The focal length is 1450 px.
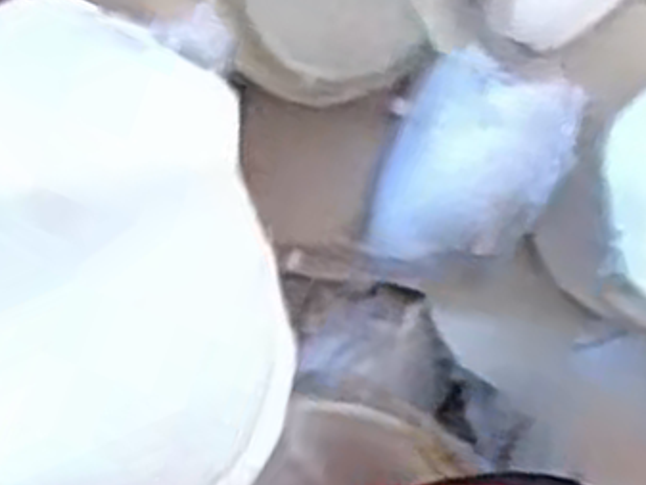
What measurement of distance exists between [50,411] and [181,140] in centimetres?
8.9

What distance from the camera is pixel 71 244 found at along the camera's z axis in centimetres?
41.6

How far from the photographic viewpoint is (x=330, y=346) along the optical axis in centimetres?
67.2

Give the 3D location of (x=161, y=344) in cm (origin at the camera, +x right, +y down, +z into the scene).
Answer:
(-4.7, 3.0, 42.3)

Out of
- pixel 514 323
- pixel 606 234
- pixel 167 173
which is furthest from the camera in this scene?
pixel 514 323

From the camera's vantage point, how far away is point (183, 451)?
1.405ft

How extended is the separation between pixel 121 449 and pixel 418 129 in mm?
256

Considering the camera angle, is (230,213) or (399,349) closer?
(230,213)

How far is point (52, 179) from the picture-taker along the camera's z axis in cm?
41.6

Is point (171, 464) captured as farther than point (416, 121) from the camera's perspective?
No

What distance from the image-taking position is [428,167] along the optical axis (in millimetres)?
631

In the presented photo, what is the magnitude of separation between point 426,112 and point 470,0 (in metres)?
0.062

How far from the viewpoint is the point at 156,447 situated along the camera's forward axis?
1.402ft

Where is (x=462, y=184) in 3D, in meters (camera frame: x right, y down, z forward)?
(0.059, -0.025, 0.625)

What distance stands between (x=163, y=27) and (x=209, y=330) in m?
0.108

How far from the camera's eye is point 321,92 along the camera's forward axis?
0.616 meters

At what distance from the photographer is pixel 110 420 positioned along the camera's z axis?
42.6 cm

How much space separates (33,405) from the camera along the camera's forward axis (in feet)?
1.393

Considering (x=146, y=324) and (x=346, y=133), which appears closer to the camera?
(x=146, y=324)

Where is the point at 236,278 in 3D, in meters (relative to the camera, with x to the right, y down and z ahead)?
(-0.025, 0.011, 0.424)

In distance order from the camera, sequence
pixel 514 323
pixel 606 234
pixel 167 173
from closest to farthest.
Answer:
pixel 167 173 → pixel 606 234 → pixel 514 323

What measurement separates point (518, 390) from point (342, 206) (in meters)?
0.115

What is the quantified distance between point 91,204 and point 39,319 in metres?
0.038
